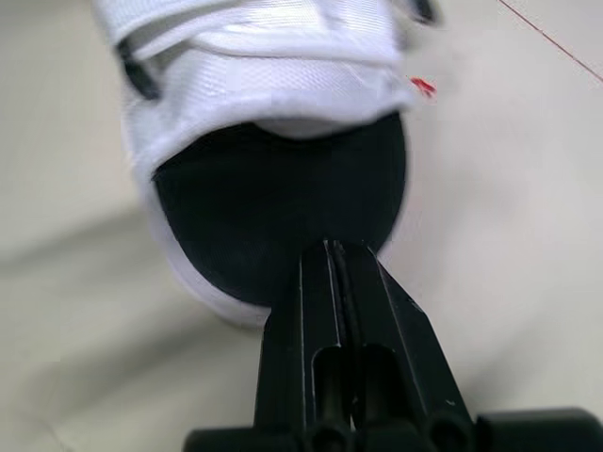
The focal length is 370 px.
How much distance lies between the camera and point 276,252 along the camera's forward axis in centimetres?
9.8

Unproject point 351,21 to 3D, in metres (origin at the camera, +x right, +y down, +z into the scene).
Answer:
(0.013, -0.052, 0.092)

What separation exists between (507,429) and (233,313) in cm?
7.0

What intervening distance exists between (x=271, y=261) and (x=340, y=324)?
37 mm

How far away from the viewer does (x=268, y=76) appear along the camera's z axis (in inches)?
3.32

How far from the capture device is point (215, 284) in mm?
99

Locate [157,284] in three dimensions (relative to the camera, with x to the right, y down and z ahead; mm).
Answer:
(-42, 17, 108)

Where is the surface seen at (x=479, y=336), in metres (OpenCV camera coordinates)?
(0.057, 0.035, 0.118)

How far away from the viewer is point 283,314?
68mm

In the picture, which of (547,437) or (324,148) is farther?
(324,148)

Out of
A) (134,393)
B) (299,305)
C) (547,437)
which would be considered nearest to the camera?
(547,437)

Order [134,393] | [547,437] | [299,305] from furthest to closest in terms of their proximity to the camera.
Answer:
[134,393] > [299,305] > [547,437]

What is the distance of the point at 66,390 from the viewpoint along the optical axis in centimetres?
9.5

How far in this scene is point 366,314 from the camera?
6.6cm

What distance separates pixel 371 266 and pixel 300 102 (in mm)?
41

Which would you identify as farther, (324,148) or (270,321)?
(324,148)

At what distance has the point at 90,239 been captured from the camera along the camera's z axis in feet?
0.36

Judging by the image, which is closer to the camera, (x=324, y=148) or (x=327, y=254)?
(x=327, y=254)

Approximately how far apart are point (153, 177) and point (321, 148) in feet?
0.15

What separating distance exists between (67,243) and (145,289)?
0.03 meters

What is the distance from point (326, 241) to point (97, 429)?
0.08 metres

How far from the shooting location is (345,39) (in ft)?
0.29

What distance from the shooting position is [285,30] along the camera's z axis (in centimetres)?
8.6
